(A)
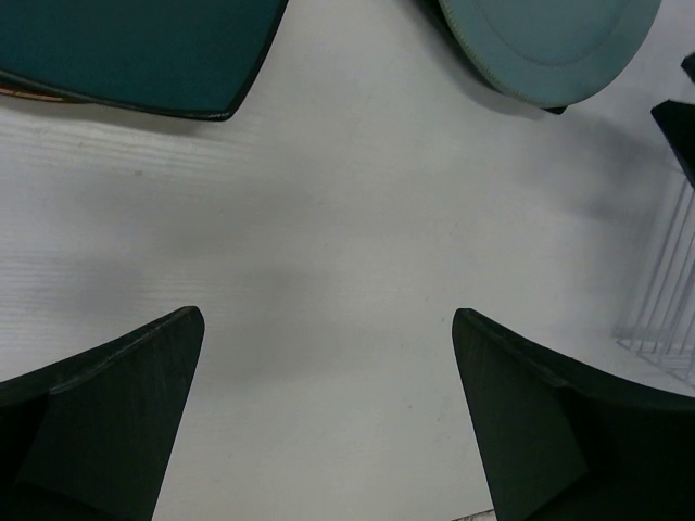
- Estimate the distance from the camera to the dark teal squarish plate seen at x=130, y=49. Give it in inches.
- 6.3 inches.
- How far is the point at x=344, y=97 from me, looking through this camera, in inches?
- 9.9 inches.
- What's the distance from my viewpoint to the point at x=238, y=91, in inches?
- 7.0 inches.
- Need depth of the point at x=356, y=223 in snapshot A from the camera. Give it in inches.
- 10.7 inches.
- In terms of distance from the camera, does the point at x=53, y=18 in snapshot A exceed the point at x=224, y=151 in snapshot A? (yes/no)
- No.
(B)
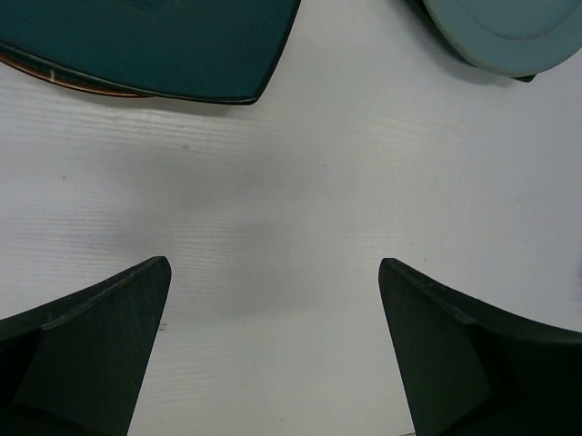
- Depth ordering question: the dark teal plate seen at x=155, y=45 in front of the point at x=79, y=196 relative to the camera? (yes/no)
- Yes.
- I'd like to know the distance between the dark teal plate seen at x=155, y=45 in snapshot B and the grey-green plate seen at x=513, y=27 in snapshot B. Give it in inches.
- 10.6 inches.
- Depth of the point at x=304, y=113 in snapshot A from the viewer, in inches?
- 9.5 inches.
